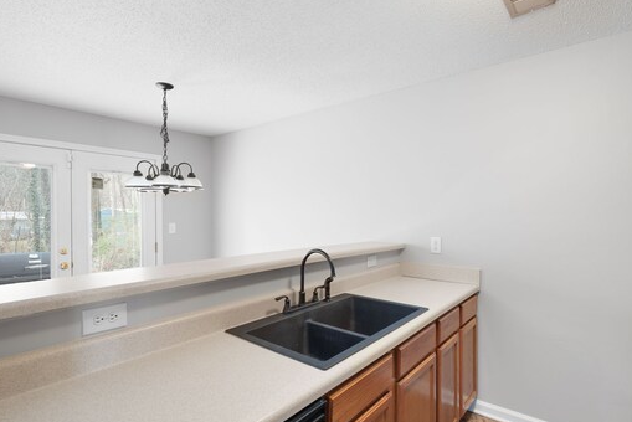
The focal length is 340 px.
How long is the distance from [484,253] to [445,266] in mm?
298

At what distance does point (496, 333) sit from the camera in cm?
226

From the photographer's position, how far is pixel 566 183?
2018 mm

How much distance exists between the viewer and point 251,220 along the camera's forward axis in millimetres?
4091

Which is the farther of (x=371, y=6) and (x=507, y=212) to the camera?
(x=507, y=212)

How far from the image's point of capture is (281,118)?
3.73 m

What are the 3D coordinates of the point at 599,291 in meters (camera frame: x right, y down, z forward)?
(1.67, 0.47, 1.91)

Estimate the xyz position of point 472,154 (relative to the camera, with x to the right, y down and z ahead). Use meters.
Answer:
(1.12, -0.40, 2.38)

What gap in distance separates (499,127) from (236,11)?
1.79 metres

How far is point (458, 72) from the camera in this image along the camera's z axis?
2450 millimetres

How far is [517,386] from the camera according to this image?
2.16 metres

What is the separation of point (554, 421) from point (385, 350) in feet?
5.41

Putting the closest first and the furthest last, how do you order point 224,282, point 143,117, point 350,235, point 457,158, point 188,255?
point 224,282 → point 457,158 → point 350,235 → point 143,117 → point 188,255

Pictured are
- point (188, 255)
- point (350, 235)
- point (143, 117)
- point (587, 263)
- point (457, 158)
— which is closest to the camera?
point (587, 263)

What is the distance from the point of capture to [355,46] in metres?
2.13

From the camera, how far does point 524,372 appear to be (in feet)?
7.03

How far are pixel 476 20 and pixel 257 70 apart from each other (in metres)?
1.46

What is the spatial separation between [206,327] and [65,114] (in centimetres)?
318

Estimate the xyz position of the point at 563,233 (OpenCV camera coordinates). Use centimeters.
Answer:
(153, 14, 202)

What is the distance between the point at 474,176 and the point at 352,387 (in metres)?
1.82

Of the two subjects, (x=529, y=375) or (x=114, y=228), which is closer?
(x=529, y=375)

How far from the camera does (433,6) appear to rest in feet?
5.55

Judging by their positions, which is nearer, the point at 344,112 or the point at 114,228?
the point at 344,112
